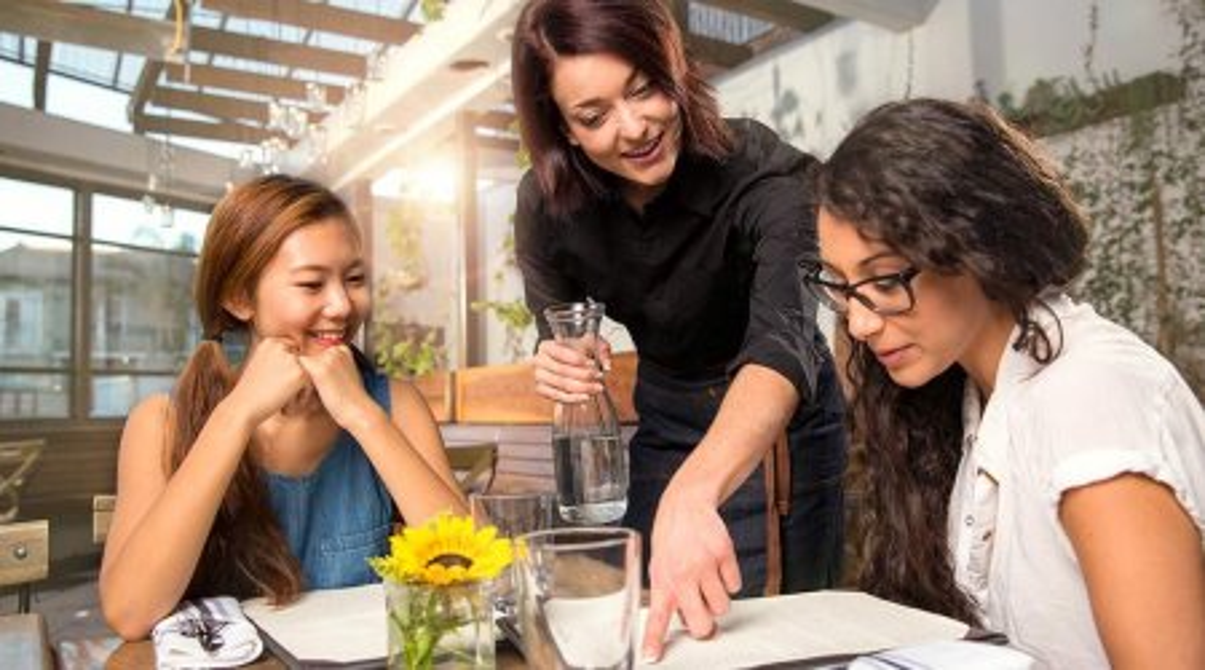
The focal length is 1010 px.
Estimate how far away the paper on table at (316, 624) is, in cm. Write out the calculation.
Endpoints: (246, 614), (385, 597)
Real span ≈ 14.1 cm
Apparent span = √((385 − 246)² + (614 − 597)²) = 140 px
Distance from the camera = focal length × real span ÷ apparent span = 1010 × 14.1 ÷ 140 = 101.7 cm
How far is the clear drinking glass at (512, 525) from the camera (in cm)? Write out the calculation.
Endpoints: (492, 493), (513, 616)
Real span ≈ 13.2 cm
Apparent span = √((513 − 492)² + (616 − 493)²) = 125 px
Distance from the camera = focal length × real span ÷ apparent span = 1010 × 13.2 ÷ 125 = 106.7 cm
